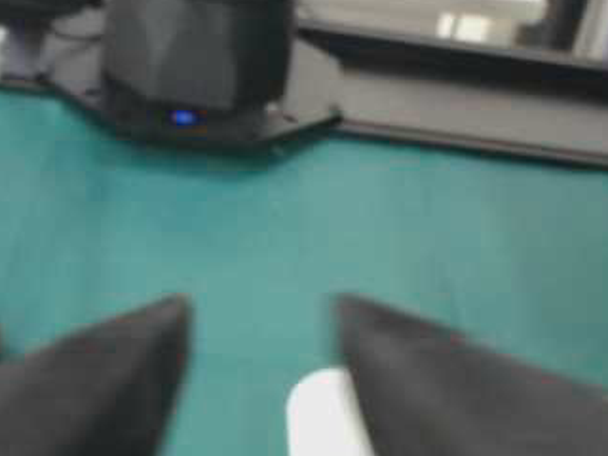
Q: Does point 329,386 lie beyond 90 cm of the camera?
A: no
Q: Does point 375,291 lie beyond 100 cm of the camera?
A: no
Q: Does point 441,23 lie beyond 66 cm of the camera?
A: yes
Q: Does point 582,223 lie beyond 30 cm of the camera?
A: yes
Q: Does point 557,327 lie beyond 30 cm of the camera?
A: yes
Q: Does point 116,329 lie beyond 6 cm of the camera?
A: yes
